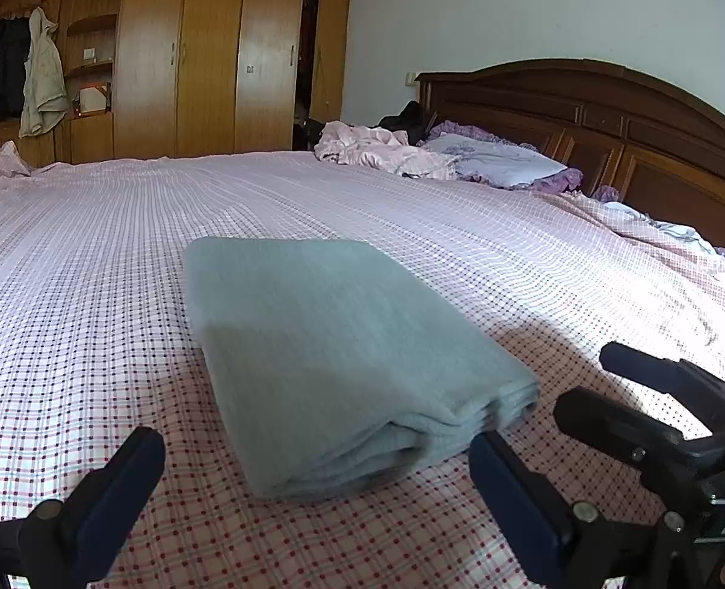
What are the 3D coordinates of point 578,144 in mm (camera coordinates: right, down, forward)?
(798, -552, 1099)

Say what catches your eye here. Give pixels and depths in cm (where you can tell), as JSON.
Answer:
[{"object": "wooden wardrobe", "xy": [186, 47], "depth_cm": 179.2}, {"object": "grey-blue pants", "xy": [331, 348], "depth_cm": 15.8}, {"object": "checked bedspread", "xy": [30, 336], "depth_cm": 18.6}, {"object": "wooden headboard", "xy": [632, 137]}, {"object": "purple pillow", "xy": [499, 161], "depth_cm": 114.2}]

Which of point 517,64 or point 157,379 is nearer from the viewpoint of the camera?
point 157,379

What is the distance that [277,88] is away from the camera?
2.213 m

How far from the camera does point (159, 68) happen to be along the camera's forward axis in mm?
1770

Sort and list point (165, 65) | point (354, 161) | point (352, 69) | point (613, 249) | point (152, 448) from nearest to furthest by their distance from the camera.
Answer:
point (152, 448) < point (613, 249) < point (354, 161) < point (165, 65) < point (352, 69)

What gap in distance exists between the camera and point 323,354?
0.154 m

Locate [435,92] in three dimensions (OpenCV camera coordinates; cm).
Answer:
(40.5, -105.4, 170.5)

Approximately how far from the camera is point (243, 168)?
0.886m

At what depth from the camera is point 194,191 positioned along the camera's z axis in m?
0.601

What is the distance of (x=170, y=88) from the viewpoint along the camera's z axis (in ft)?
6.143

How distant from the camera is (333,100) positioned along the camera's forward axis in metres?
2.442

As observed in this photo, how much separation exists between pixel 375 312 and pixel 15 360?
23.9 centimetres

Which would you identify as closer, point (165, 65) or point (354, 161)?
point (354, 161)

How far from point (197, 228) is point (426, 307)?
1.095ft

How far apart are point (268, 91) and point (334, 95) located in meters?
0.498

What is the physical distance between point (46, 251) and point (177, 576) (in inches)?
16.04

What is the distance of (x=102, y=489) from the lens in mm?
61
